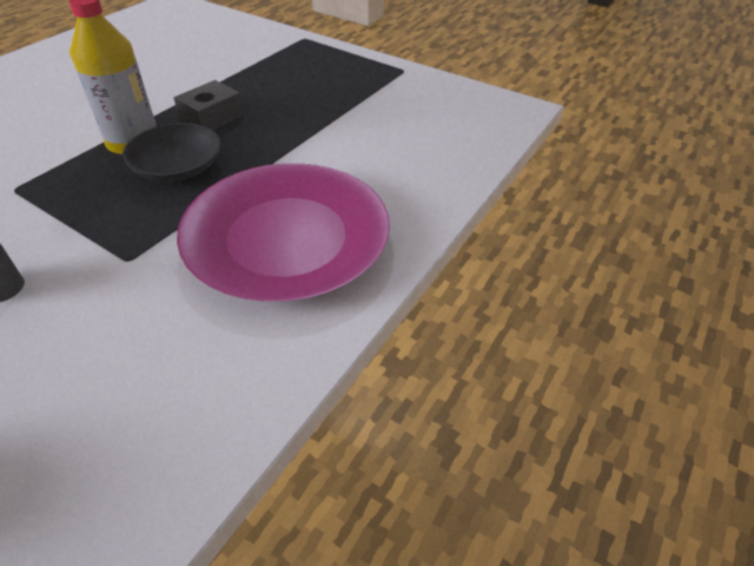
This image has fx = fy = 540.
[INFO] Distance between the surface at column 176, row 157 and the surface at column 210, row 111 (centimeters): 8.2 centimeters
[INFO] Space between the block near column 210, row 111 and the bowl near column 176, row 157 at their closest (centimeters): 1.9 centimeters
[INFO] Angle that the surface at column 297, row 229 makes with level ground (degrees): 0°
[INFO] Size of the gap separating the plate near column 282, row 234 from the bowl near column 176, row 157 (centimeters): 3.1 centimeters
